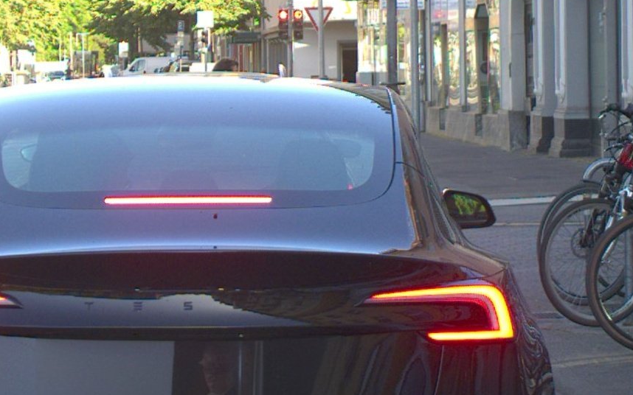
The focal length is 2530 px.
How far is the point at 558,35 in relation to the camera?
39391mm

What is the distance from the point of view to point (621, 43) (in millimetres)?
37482

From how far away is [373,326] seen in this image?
18.6 feet

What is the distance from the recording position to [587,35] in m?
37.5

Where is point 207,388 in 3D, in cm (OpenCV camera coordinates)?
(-25, 43, 577)

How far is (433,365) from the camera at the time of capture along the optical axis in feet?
19.0

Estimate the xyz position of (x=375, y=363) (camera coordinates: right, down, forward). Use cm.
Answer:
(13, 37, 572)

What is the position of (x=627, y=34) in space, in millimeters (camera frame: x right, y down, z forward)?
(4298, -2248, 35214)

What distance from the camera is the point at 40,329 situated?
18.9 feet

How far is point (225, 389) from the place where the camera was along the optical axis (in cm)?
575

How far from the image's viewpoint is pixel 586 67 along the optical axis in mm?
37546

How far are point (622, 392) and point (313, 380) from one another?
19.5 feet

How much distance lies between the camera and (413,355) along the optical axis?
5.79 m
